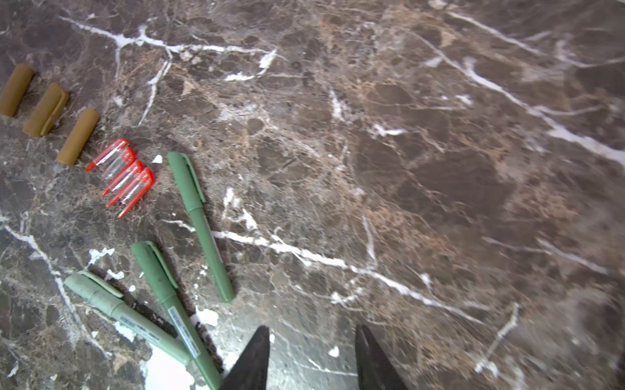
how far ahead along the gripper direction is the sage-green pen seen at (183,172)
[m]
0.127 m
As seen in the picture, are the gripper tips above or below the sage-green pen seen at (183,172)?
Below
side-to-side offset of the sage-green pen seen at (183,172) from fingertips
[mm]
Left by 114 mm
